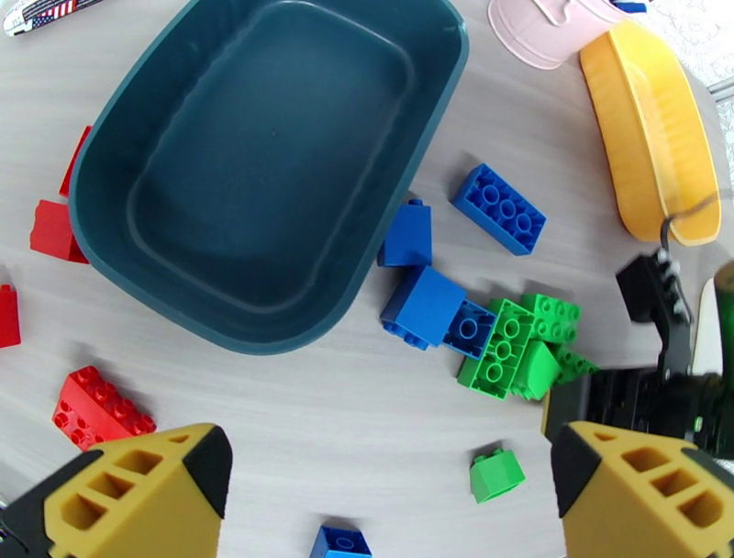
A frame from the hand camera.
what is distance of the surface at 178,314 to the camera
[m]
Roughly 0.154 m.
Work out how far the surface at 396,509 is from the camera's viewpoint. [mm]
242 mm, roughly.
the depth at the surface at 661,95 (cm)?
Depth: 33.2 cm.
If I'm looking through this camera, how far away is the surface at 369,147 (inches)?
Around 9.8 in.
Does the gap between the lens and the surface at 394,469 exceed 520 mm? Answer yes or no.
no
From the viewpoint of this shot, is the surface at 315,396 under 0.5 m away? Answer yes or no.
yes
